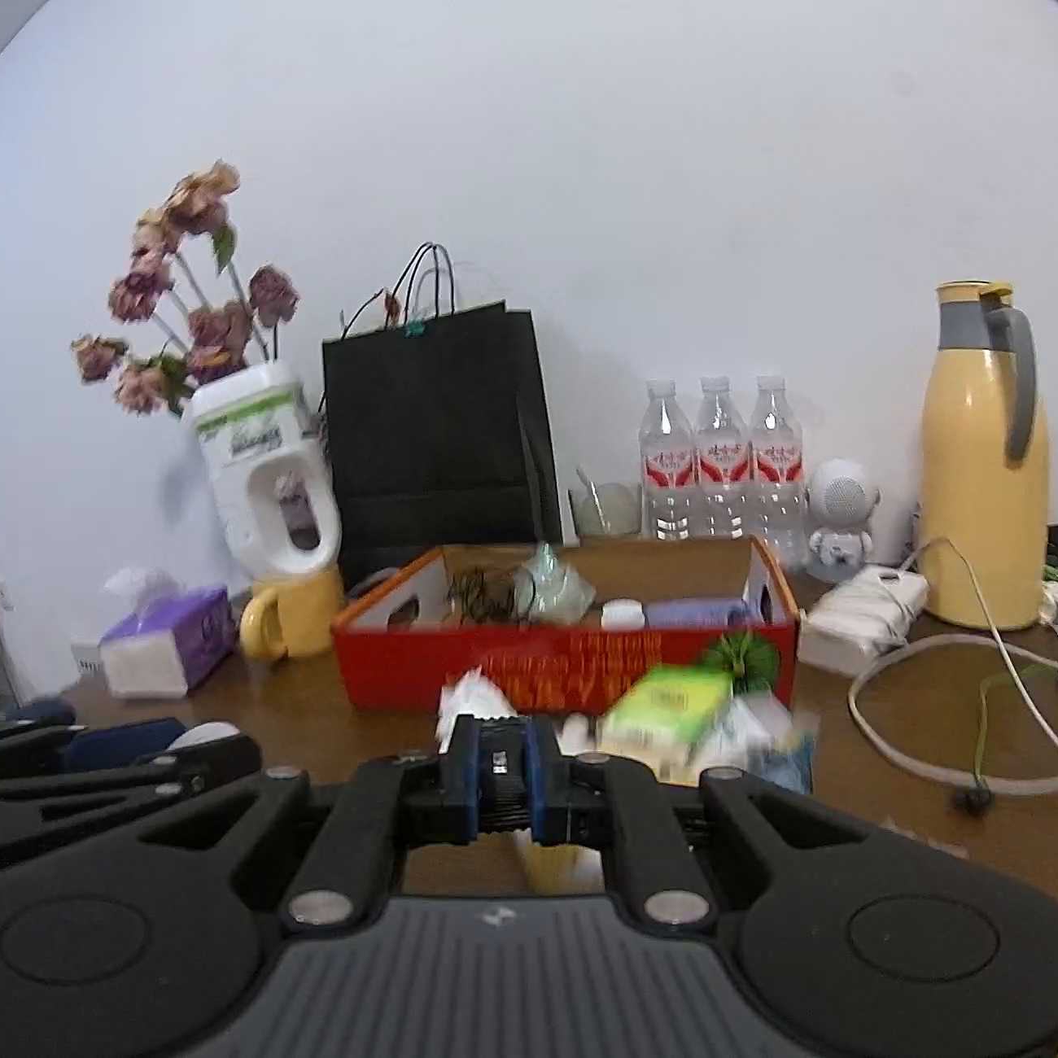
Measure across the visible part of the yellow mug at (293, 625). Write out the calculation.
Actual size ≈ 7.9 cm
Endpoints: (284, 578), (300, 656)
Apparent size = sqrt((300 - 284)^2 + (656 - 578)^2) = 80 px
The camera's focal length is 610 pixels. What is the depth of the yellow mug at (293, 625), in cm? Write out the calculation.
Distance = focal length * actual size / apparent size = 610 * 7.9 / 80 = 60.2 cm
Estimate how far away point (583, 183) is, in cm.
60.2
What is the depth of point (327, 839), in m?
0.069
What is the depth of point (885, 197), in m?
0.486
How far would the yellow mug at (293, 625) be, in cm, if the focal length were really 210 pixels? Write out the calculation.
Distance = focal length * actual size / apparent size = 210 * 7.9 / 80 = 20.7 cm
